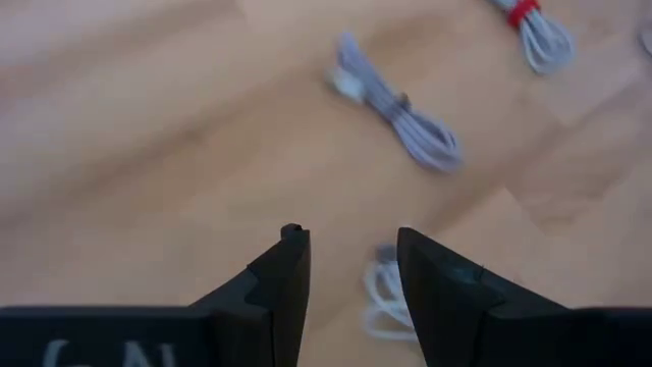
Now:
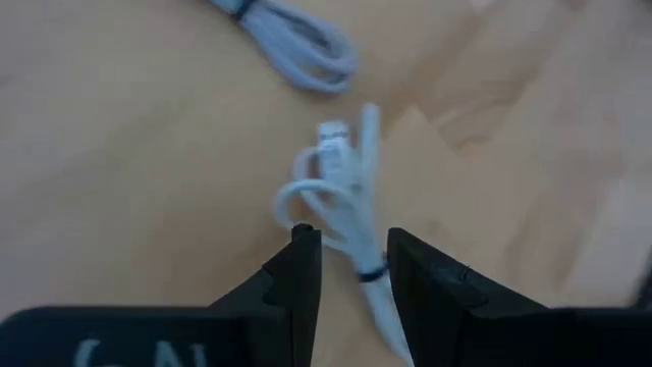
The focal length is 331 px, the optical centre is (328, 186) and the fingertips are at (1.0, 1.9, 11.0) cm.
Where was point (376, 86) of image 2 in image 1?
[476, 173]
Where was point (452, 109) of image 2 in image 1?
[538, 195]
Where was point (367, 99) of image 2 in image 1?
[468, 181]
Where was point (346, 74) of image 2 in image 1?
[454, 158]
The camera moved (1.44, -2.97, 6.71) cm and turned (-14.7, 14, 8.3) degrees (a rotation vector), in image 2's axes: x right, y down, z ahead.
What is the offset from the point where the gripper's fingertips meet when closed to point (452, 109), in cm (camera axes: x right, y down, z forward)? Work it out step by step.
In image 1: (538, 195)
Lens distortion: small
Without the rotation = (538, 195) rotated by (14.7, -14, -8.3) degrees = (436, 90)
Parallax in y = 90 − 109 = -19 px
Pixels from centre = 90 − 186 = -96 px
Depth = (focal length × move down − pixels from centre × move ahead) ÷ parallax = (331 × (-2.97) − (-96) × 6.71) ÷ (-19) = (-983.07 − (-644.16)) ÷ (-19) = -338.91 ÷ (-19) = 17.8 cm
Right of the camera = (x − centre x) × depth ÷ focal length = (452 − 328) × 17.8 ÷ 331 = 6.7 cm
Down from the camera = (y − centre y) × depth ÷ focal length = (109 − 186) × 17.8 ÷ 331 = -4.1 cm
Offset = (right, down, depth) − fingertips = (6.7, -4.1, 17.8) − (1.0, 1.9, 11.0) = (5.7, -6.0, 6.8) cm
Would the fingertips close on that exact spot? no
